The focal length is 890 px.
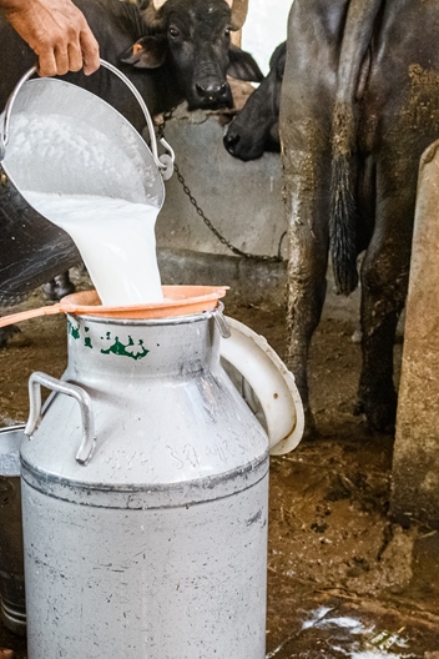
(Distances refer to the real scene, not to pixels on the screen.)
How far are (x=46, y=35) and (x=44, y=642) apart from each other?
1.25m

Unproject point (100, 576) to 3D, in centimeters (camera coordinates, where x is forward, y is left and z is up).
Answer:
(170, 23, -47)

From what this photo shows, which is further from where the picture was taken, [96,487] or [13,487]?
[13,487]

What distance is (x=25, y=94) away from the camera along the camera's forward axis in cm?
199

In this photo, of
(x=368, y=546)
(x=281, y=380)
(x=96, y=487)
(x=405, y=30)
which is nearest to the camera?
(x=96, y=487)

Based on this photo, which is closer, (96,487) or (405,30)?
(96,487)

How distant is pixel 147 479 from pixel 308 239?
2102 mm

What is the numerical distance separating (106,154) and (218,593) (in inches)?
41.8

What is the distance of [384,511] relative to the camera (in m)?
2.95

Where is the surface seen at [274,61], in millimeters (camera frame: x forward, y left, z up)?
(5705, -353, 1702)

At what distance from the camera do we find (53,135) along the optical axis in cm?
208

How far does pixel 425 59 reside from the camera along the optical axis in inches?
133

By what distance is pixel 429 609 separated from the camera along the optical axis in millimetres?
2374

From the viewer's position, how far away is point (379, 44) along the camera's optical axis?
3381mm

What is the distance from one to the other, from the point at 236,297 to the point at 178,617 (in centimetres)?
443

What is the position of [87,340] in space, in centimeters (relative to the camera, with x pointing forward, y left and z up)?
(174, 26, -2)

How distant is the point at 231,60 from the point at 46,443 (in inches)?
223

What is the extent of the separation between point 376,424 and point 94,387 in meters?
2.15

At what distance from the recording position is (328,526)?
2.87 meters

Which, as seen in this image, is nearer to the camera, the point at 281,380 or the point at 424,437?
the point at 281,380

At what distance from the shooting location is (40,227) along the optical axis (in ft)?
6.23

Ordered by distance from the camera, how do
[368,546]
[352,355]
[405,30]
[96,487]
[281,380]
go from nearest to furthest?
[96,487], [281,380], [368,546], [405,30], [352,355]

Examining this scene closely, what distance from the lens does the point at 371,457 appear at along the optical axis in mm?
3411
